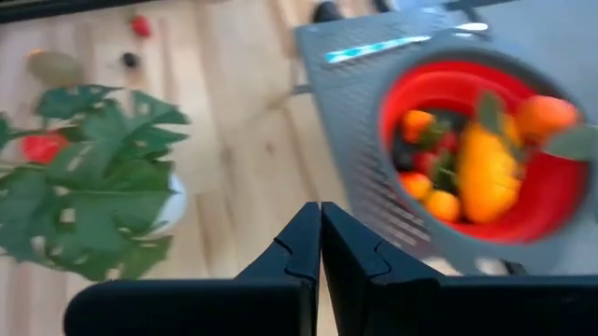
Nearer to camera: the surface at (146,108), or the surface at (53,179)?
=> The surface at (53,179)
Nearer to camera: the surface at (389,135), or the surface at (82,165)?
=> The surface at (82,165)
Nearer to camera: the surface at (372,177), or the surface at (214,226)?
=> The surface at (372,177)
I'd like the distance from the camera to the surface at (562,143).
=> About 25.7 cm
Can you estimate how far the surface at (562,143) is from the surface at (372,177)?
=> About 16.5 cm
